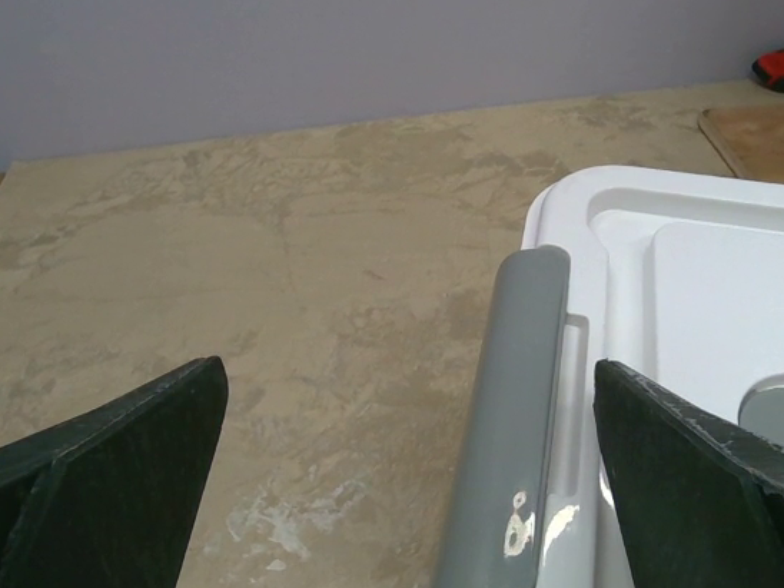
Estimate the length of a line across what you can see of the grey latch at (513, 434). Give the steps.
Actual span: about 2.0 cm
Endpoints: (467, 425), (549, 442)
Apparent span = sqrt((549 - 467)^2 + (442 - 425)^2) = 84 px
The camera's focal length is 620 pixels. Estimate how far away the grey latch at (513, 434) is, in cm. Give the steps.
Distance from the camera = focal length * actual span / apparent span = 620 * 2.0 / 84 = 14.8 cm
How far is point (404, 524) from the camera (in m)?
0.29
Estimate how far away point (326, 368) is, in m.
0.35
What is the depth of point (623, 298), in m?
0.19
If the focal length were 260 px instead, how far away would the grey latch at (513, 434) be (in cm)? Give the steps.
Distance from the camera = focal length * actual span / apparent span = 260 * 2.0 / 84 = 6.2 cm
